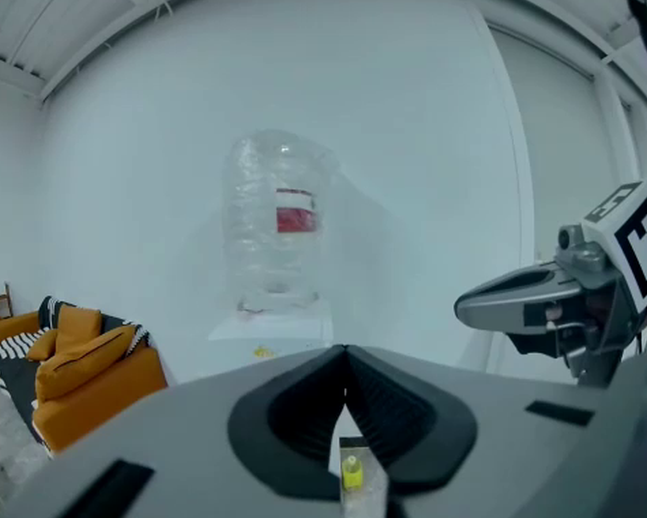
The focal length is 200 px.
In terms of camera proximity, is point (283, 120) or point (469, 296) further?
point (283, 120)

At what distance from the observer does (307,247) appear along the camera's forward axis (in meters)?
0.507

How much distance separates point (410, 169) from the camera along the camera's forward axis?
674 mm

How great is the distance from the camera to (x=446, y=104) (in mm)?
620

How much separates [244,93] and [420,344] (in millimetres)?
1279

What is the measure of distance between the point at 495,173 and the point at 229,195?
3.163 feet

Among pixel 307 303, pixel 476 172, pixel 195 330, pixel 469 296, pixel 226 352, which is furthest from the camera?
pixel 195 330

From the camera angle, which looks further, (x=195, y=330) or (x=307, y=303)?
(x=195, y=330)

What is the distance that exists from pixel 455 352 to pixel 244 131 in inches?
49.81

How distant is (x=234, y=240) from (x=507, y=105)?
1.243 m

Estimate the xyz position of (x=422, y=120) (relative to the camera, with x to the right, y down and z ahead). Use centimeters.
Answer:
(38.5, -53.8, 64.2)

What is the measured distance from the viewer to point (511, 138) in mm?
604

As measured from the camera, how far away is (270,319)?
0.506m

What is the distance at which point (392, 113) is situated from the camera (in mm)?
651

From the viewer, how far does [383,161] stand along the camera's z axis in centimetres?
68.0

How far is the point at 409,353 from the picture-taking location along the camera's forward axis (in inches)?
29.66

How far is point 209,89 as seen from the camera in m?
0.707

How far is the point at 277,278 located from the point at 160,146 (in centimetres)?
92.3

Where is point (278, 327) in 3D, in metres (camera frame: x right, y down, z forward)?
(-0.106, 0.163, 0.473)

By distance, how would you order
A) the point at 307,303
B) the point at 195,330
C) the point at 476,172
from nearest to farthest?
the point at 307,303 < the point at 476,172 < the point at 195,330

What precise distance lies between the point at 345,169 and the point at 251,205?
410 mm

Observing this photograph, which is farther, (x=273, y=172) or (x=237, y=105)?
(x=237, y=105)

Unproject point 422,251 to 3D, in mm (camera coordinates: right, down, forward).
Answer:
(366, -24, 705)
